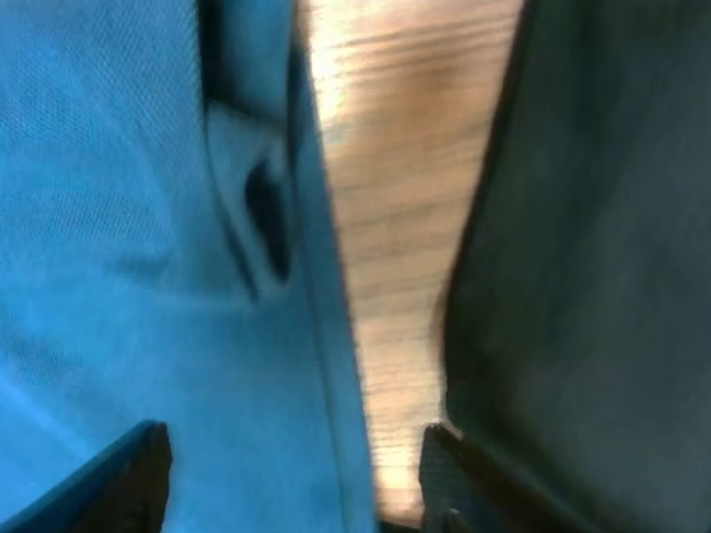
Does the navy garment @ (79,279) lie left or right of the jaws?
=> left
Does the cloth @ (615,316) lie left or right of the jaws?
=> right
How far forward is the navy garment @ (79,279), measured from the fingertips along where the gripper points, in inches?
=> 2.7
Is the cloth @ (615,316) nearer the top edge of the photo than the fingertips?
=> yes
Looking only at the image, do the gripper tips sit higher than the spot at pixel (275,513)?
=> yes
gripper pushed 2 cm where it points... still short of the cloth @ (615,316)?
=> yes
